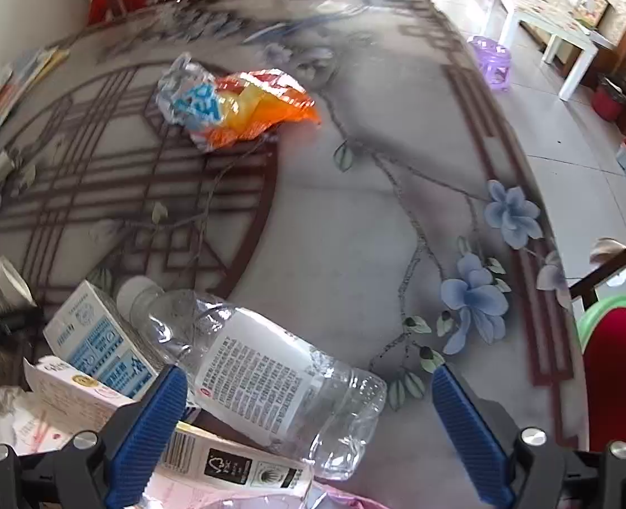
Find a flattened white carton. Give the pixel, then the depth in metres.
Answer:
[212,495], 0.116 metres

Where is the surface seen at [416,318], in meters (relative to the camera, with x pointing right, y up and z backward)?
(0.067, -0.041, -0.213)

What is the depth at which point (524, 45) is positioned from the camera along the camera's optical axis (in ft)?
5.812

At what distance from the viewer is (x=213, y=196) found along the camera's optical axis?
25.8 cm

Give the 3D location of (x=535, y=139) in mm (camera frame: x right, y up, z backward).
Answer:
(1035, 552, -1307)

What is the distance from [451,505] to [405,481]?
3.7cm

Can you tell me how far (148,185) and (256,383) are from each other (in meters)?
0.205

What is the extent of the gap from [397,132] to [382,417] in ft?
0.756

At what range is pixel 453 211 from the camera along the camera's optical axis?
9.79 inches

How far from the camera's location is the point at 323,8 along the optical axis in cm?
41.0

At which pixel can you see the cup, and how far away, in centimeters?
(13, 282), 17.3 centimeters

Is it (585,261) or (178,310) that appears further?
(585,261)

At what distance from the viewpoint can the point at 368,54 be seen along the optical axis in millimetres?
346

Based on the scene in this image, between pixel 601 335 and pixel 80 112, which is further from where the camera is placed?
pixel 80 112

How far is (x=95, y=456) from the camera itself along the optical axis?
0.196 feet

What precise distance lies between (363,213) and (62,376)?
21.9 centimetres

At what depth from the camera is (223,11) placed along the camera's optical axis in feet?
1.379

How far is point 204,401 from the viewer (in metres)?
0.149

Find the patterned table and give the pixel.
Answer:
(369, 204)

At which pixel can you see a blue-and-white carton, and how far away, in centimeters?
(100, 338), 17.0 centimeters

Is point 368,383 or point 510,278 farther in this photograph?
point 510,278

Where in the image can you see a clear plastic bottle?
(268, 366)
